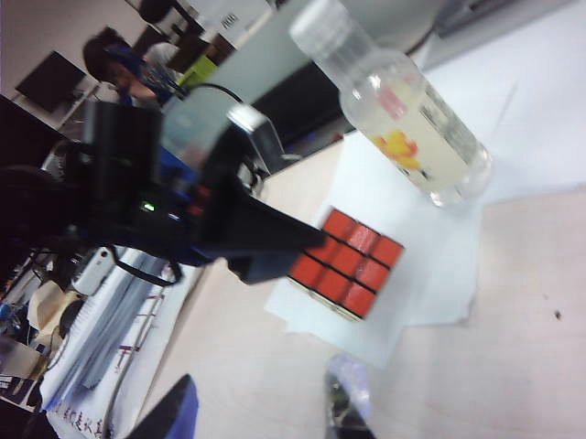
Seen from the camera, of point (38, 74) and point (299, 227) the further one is point (38, 74).
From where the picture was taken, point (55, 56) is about 4.106 m away.
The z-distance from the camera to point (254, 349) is 0.472 m.
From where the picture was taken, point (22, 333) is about 1.600 m away.
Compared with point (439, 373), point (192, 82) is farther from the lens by 0.783 m.
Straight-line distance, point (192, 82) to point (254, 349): 0.813 m.
